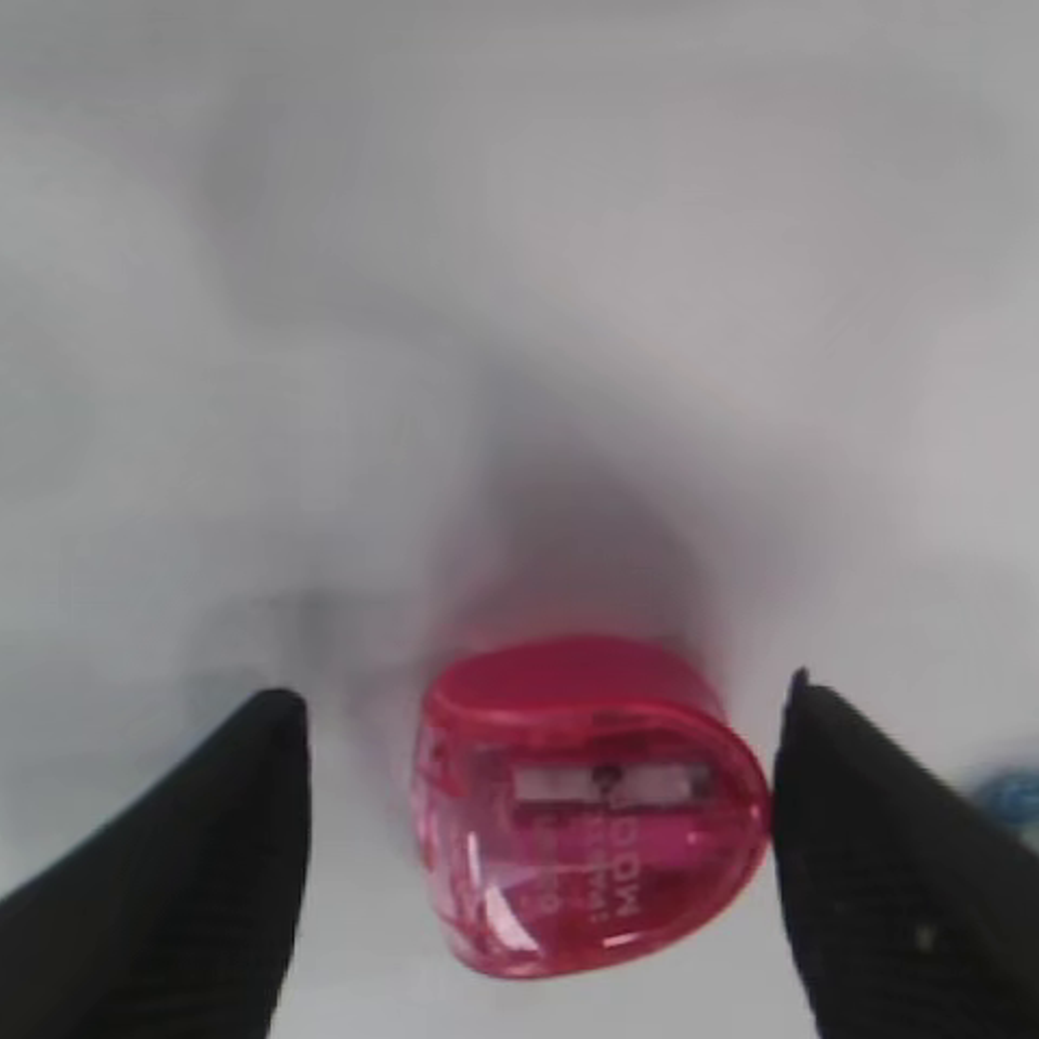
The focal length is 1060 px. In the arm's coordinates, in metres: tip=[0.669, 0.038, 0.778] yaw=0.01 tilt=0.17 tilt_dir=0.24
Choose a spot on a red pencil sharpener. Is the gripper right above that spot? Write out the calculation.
Red pencil sharpener: pixel (594, 810)
Spot straight below the gripper: (545, 763)
Gap right in the picture ≈ 0.005 m
Gap up in the picture ≈ -0.003 m
Picture right, in the arm's axes = (cos(yaw), sin(yaw)) = (cos(0.01), sin(0.01)) = (1.000, 0.010)
Picture up, in the arm's axes = (-sin(yaw), cos(yaw)) = (-0.010, 1.000)
Move = gap right · picture right + gap up · picture up = 0.005 · (1.000, 0.010) + (-0.003) · (-0.010, 1.000) = (0.005, -0.003) m
Goal = tip + move = (0.669, 0.038) + (0.005, -0.003) = (0.674, 0.035) m
Length of the move = √(0.005² + (-0.003)²) = 0.006 m
Lined up (within 0.02 m)? 0.006 < 0.02, so yes
